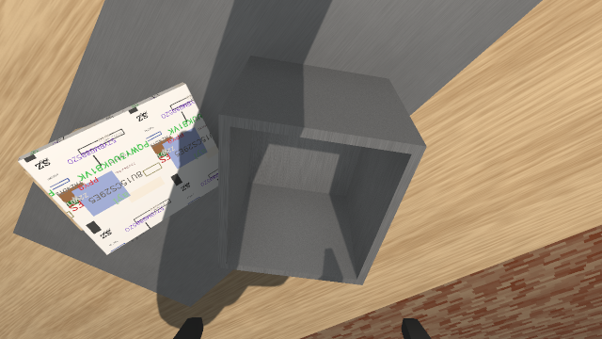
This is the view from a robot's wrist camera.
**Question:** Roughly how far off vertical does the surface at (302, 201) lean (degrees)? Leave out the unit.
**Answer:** 0

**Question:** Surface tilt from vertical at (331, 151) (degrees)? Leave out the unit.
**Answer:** 90

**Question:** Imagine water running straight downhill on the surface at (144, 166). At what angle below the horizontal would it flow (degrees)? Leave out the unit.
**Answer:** 39

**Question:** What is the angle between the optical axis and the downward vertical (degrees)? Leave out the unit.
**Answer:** 36

